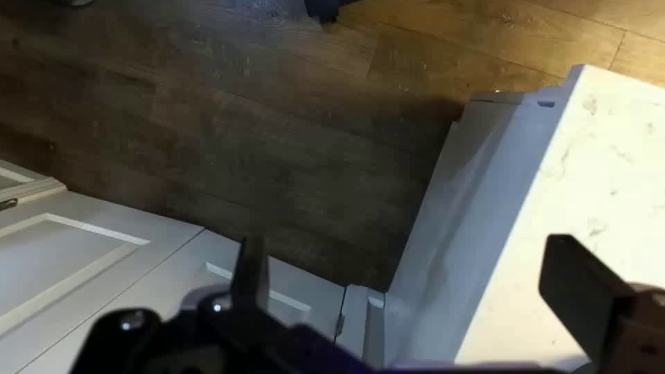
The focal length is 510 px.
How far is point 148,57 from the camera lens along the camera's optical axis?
1.46 meters

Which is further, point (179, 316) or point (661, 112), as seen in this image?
point (661, 112)

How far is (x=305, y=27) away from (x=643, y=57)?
2.764ft

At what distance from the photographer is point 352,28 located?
4.495 ft

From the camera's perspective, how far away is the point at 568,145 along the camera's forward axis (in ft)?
1.66

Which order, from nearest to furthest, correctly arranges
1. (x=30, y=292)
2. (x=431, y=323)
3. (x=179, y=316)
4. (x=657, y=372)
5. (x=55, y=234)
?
(x=657, y=372) < (x=179, y=316) < (x=431, y=323) < (x=30, y=292) < (x=55, y=234)

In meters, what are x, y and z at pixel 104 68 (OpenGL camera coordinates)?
(-0.670, 0.348, -1.481)

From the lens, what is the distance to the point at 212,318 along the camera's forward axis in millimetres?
109

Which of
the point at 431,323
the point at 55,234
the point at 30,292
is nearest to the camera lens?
the point at 431,323

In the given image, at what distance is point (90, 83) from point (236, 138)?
0.47 metres

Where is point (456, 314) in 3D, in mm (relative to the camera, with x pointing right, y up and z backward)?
(151, -157, -618)

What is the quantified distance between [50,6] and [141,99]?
366 millimetres

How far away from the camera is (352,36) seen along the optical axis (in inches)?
54.09

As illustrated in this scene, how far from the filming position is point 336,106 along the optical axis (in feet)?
4.64

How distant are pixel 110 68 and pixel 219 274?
0.69m

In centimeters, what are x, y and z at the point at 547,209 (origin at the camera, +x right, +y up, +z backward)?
(21.6, -2.3, -51.7)

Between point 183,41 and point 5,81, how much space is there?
58.7cm

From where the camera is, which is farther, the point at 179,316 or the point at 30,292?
the point at 30,292

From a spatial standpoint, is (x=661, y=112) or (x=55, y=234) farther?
(x=55, y=234)

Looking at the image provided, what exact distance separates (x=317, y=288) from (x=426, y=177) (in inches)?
17.06

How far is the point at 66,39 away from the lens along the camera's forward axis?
4.846 feet

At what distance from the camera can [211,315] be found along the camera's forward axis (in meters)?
0.11

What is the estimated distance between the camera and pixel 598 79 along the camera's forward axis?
0.50 metres
